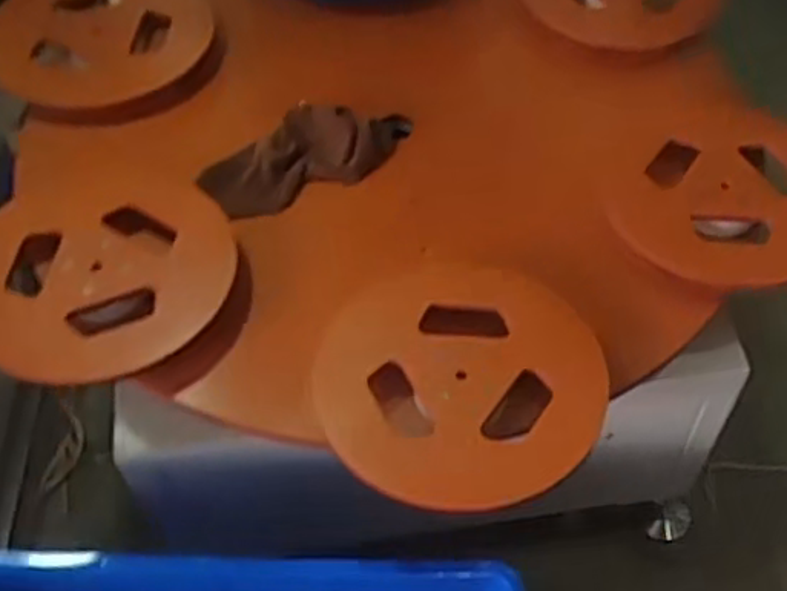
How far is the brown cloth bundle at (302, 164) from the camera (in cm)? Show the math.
Edges: (204, 192), (403, 116)
True size: about 25.0 cm
Size in pixels = sqrt((403 - 204)^2 + (192 - 116)^2) = 213 px
Focal length: about 950 px
Depth = focal length * true size / size in pixels = 950 * 25.0 / 213 = 111.5 cm
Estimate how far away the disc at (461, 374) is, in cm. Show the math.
Edges: (310, 389), (611, 389)
True size: about 29.0 cm
Size in pixels = 611 - 310 = 301 px
Depth = focal length * true size / size in pixels = 950 * 29.0 / 301 = 91.5 cm
